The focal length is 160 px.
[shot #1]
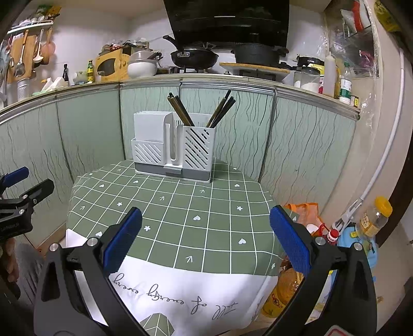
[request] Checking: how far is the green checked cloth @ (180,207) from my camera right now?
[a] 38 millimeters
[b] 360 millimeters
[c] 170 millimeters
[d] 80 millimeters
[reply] b
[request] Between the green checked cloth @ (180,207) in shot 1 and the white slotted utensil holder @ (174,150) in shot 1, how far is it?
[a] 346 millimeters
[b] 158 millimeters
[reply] b
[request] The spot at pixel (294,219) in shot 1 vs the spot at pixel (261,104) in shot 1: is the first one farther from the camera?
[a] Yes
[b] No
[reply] b
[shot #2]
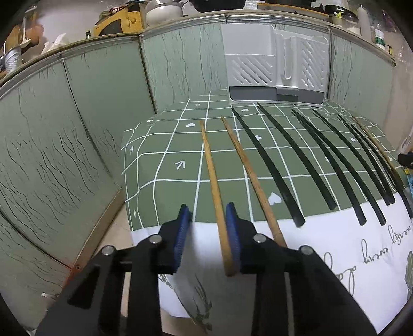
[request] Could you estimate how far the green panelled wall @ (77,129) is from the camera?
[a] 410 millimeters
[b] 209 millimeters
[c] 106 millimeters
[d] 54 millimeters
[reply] a
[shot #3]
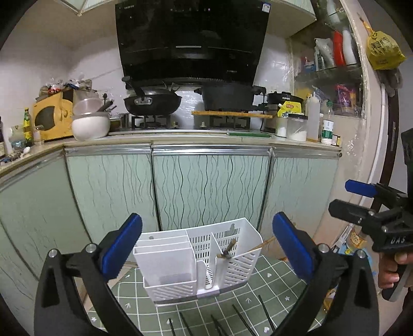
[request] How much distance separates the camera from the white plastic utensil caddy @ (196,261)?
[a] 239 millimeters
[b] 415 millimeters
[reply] a
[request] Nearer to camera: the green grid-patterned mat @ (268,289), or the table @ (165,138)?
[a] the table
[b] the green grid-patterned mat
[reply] b
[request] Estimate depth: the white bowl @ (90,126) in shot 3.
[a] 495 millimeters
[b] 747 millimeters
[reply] a
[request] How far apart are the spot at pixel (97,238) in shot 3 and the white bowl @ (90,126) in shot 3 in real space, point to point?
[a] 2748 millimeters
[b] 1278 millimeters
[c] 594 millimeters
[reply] c
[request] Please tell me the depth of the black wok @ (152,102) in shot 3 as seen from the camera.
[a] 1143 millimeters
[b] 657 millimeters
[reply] b
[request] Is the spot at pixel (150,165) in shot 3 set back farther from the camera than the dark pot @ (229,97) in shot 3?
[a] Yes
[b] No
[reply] b
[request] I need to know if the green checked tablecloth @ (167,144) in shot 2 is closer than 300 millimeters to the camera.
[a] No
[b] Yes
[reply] b
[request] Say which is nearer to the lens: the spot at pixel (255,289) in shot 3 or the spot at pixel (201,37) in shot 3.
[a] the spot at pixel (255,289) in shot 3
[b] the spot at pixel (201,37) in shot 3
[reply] a
